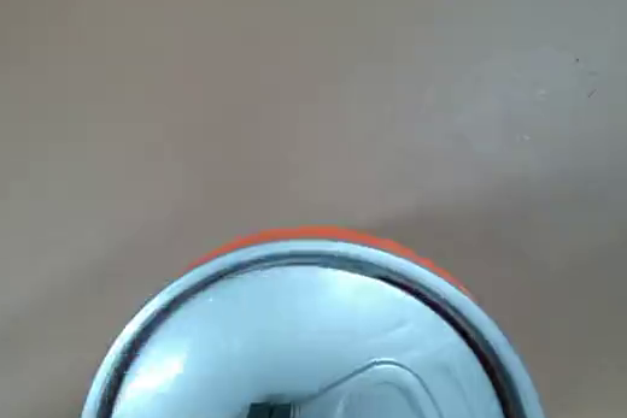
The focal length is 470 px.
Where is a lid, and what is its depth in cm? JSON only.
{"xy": [335, 339], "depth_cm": 16.1}
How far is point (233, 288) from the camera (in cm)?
16.3
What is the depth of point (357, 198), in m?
0.364
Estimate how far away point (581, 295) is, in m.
0.356
